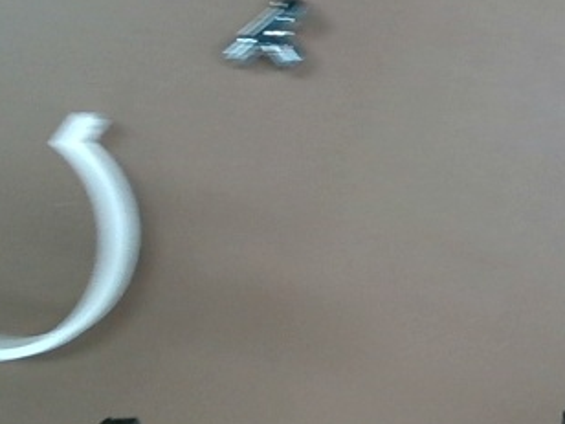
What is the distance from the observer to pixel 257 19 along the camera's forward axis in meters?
0.473

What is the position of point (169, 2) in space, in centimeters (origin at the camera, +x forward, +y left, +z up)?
(47.9, 7.4, 13.9)

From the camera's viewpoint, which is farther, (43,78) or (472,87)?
(43,78)

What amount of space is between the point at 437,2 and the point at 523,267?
187mm

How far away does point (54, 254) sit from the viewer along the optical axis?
20.05 inches

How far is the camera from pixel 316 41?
46.9 cm

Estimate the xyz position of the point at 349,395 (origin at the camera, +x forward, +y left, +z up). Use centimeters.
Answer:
(49.4, -4.7, -12.5)

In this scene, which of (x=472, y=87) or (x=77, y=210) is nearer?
(x=472, y=87)

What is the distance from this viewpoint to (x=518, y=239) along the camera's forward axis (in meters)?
0.466

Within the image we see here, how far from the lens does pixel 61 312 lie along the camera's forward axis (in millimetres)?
513

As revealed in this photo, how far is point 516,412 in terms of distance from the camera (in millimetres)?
479

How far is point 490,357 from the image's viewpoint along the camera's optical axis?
1.566 feet

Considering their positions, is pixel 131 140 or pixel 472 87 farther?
pixel 131 140

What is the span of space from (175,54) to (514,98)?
0.228 m

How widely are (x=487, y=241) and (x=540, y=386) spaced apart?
0.107 metres

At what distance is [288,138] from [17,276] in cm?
20.5

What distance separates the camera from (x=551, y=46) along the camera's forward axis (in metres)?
0.448

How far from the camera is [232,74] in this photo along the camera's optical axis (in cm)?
47.9

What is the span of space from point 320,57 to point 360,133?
57 mm

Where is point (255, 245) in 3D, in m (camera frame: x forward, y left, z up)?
(0.490, 0.016, -0.022)

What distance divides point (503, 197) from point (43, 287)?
0.316m
